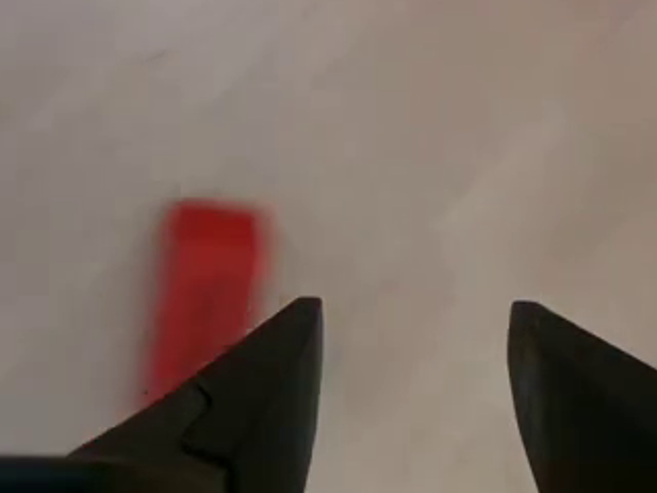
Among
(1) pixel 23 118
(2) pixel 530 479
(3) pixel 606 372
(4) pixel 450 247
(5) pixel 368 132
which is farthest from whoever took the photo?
(2) pixel 530 479

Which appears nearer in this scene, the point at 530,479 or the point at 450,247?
the point at 450,247

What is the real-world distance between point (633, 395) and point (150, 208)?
9.7 cm

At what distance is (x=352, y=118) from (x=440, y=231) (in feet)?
0.135

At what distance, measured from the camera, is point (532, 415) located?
93 mm

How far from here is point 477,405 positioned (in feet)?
0.648

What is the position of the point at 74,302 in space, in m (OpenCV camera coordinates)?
(-0.049, 0.011, 0.132)

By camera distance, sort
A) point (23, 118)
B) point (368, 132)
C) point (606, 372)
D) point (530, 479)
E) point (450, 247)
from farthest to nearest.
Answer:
point (530, 479) → point (450, 247) → point (368, 132) → point (23, 118) → point (606, 372)

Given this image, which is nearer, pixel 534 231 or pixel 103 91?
pixel 103 91

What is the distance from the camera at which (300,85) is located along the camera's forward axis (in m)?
0.147

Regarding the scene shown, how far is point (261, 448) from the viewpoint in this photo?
67 millimetres

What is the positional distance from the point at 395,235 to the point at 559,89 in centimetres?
6.9

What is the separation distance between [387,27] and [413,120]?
24 mm

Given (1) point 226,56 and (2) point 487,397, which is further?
(2) point 487,397

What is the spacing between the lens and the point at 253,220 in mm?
148

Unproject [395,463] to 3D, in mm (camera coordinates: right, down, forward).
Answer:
(18, 59, 185)

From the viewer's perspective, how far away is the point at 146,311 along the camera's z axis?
0.140m

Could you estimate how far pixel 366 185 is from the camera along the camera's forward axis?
16.1cm

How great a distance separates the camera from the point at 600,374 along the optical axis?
0.253ft

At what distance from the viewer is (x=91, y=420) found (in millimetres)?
139

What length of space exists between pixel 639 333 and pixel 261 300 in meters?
0.150

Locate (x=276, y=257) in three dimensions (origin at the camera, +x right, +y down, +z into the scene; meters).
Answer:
(-0.012, 0.002, 0.153)

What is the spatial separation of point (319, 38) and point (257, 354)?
0.088 metres
